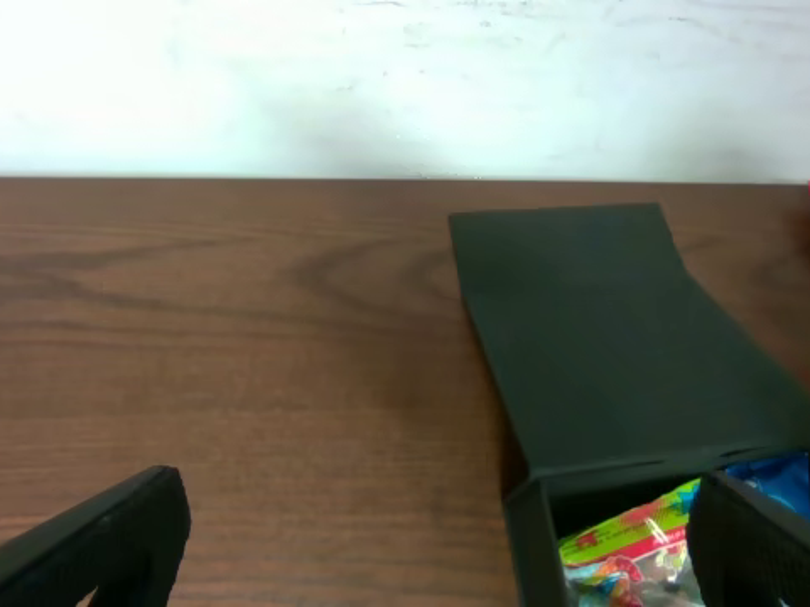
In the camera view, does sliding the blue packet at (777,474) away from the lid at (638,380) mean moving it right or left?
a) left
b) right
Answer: b
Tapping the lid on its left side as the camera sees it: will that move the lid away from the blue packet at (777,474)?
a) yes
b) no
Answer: b
